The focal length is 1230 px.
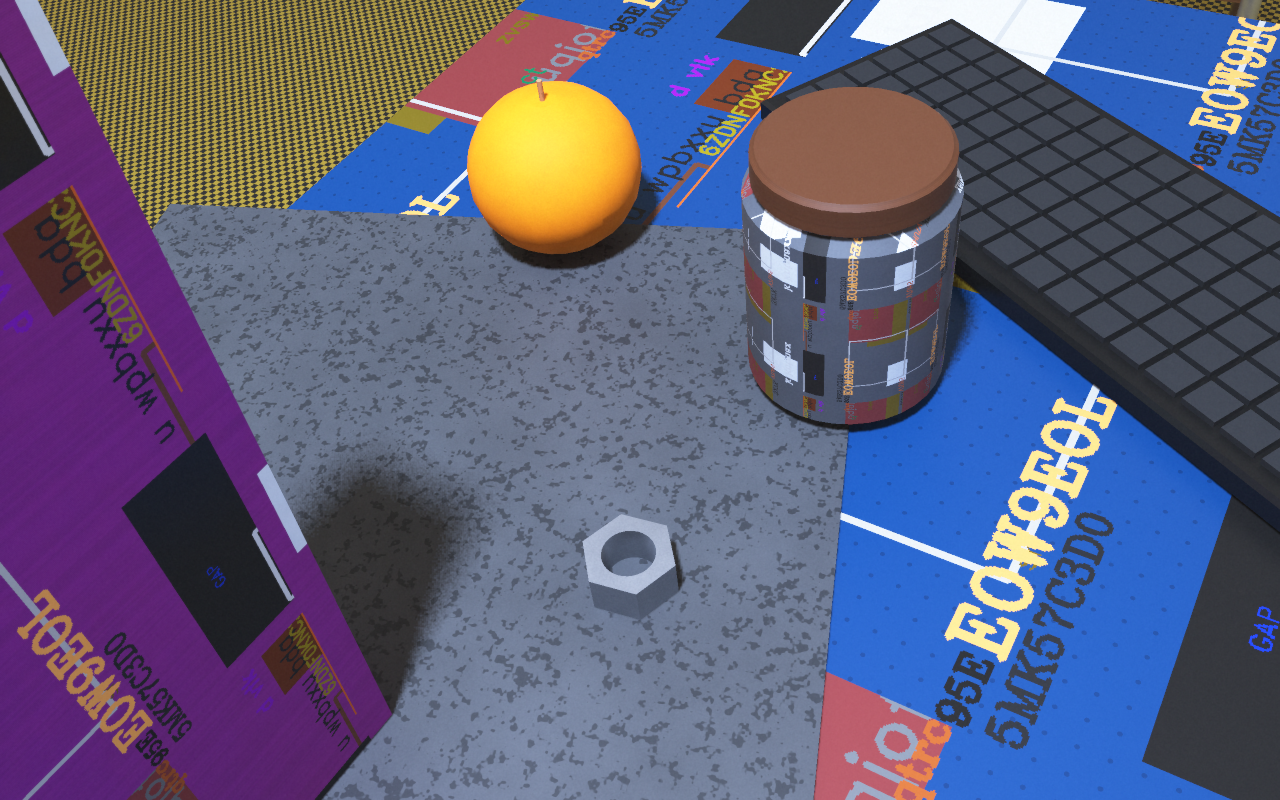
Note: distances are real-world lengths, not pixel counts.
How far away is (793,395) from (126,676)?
27.6 cm

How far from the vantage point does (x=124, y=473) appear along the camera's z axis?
0.292 m

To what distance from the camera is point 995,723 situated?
1.357 feet

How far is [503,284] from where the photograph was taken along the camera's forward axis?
587mm

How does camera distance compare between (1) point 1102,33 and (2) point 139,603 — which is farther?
(1) point 1102,33

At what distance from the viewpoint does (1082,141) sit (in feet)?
1.953

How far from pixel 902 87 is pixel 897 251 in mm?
238

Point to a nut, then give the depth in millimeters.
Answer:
(637,587), 442 millimeters

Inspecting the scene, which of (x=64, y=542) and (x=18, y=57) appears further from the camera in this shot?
(x=64, y=542)

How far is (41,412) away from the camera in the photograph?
0.873ft

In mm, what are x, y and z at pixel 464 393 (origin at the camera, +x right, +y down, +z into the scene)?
(-77, -3, 540)

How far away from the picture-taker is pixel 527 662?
1.459 ft

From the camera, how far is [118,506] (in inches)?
11.58

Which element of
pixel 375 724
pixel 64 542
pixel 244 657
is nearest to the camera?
pixel 64 542

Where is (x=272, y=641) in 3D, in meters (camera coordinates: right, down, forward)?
(-0.109, 0.071, 0.363)

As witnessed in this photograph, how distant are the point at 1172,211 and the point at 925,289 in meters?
0.173

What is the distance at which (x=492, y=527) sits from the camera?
1.602 feet

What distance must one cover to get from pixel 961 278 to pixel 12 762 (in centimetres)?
42.6
